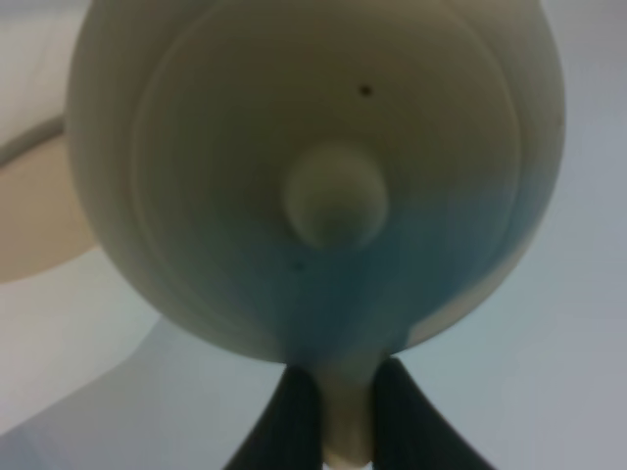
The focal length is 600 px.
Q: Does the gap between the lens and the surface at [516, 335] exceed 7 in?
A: Yes.
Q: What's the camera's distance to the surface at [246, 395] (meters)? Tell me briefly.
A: In this image, the depth of the surface at [246, 395] is roughly 0.606 m.
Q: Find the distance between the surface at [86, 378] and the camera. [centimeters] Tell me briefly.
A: Along the camera's viewing axis, the surface at [86, 378] is 56.5 cm out.
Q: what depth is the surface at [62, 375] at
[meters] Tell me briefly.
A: The camera is separated from the surface at [62, 375] by 0.510 m.
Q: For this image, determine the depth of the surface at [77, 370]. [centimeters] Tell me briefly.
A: The surface at [77, 370] has a depth from the camera of 52.6 cm.
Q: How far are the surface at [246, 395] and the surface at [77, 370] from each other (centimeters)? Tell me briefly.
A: Going straight from the surface at [246, 395] to the surface at [77, 370] covers 16.5 cm.
